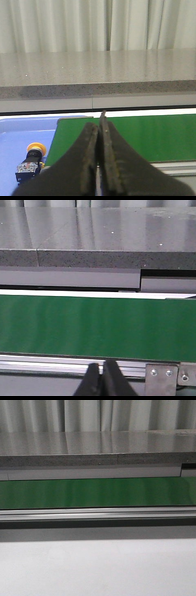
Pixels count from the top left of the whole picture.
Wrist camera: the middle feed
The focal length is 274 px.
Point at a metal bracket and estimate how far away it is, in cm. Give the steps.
Position in the image: (160, 384)
Endpoints: (145, 387), (176, 389)
Span in pixels = √((176 − 145)² + (389 − 387)²) = 31 px
Actual span ≈ 3.3 cm
Depth = focal length × actual span ÷ span in pixels = 274 × 3.3 ÷ 31 = 29.2 cm
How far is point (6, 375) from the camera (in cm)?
37.3
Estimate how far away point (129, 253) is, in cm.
55.4
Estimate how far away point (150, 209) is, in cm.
101.0
